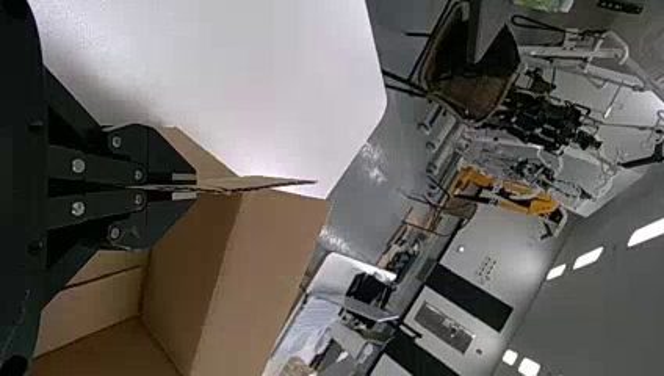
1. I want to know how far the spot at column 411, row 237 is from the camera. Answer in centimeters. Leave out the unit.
514.3
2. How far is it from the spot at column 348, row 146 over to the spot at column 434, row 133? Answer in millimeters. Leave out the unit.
3352
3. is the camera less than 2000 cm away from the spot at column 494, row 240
yes
